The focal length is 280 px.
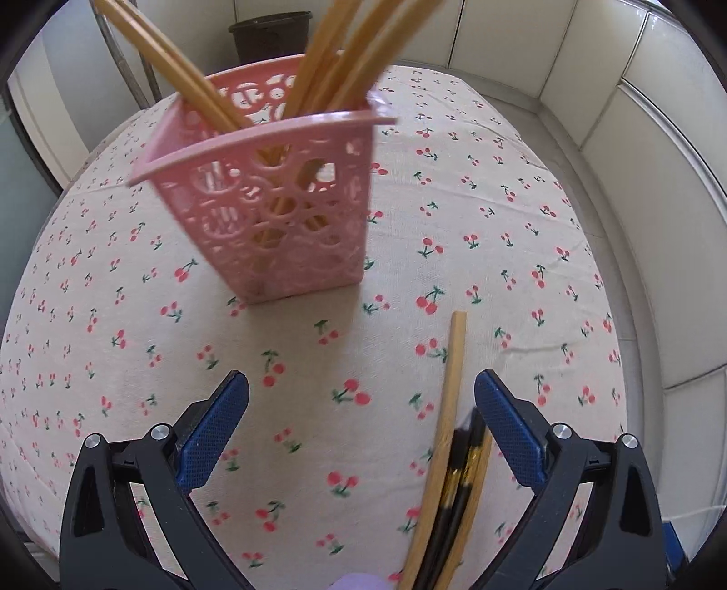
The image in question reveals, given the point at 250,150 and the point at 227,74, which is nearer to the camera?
the point at 250,150

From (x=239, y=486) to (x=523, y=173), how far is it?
0.31m

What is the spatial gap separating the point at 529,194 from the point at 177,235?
10.95 inches

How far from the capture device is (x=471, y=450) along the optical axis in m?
0.11

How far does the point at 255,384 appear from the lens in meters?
0.13

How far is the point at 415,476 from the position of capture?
0.366ft

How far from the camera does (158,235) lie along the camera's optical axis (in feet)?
0.53

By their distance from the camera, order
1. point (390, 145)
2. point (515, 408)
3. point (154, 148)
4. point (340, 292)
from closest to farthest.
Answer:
point (154, 148) < point (515, 408) < point (340, 292) < point (390, 145)

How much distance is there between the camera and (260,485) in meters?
0.10

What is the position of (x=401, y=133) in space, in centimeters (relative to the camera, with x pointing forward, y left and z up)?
(20.6, -3.2, 13.8)

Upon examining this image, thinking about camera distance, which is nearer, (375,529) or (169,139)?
(169,139)

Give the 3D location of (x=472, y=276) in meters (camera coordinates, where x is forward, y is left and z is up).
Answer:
(0.159, -0.065, 0.012)

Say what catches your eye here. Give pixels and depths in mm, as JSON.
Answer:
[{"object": "pink basket", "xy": [277, 200], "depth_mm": 85}, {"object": "cherry-print tablecloth", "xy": [500, 218], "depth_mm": 181}]

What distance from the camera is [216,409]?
8.0 cm

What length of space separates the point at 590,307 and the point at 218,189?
0.755 ft

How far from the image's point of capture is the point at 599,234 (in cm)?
55.8

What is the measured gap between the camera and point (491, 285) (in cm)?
15.7

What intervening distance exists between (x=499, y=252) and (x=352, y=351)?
11.5 centimetres
